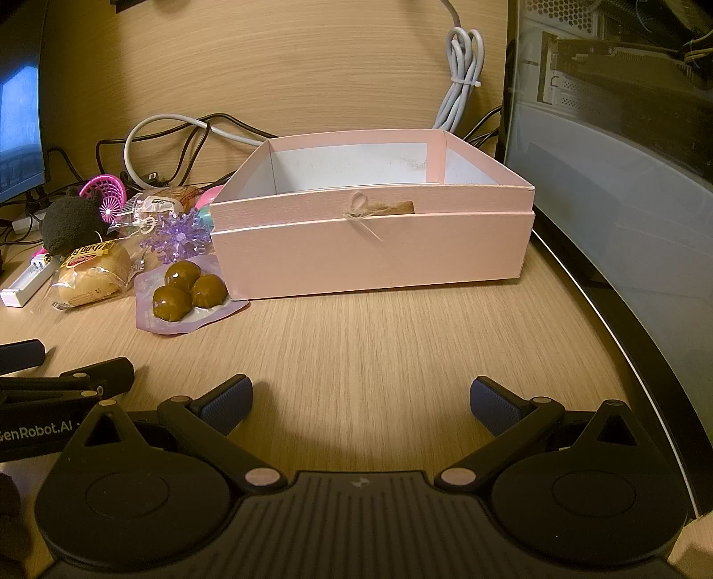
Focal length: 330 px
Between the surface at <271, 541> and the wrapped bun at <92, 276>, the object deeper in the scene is the wrapped bun at <92, 276>.
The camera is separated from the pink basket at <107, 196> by 33 centimetres.
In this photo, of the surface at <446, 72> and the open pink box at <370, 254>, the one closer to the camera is the open pink box at <370, 254>.
